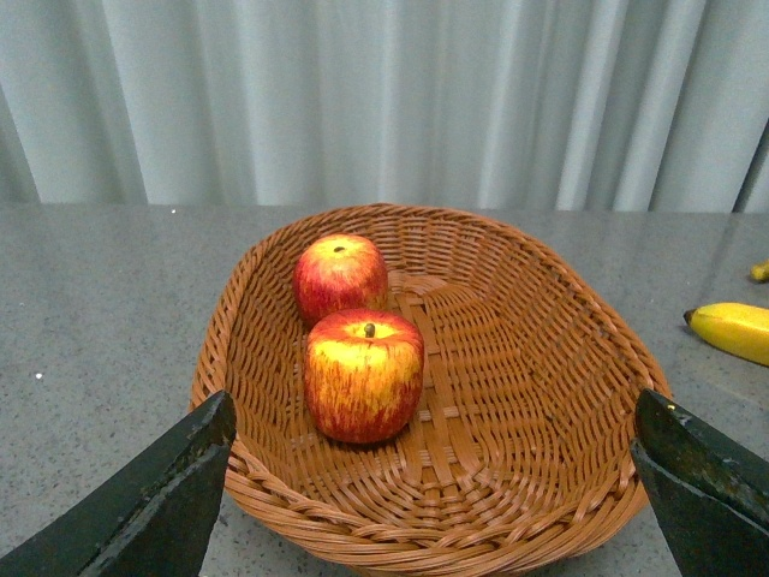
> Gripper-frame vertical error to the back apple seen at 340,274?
Shift 0.084 m down.
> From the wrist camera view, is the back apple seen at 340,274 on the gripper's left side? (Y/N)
Y
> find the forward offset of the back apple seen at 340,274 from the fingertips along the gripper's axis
0.217 m along the approach axis.
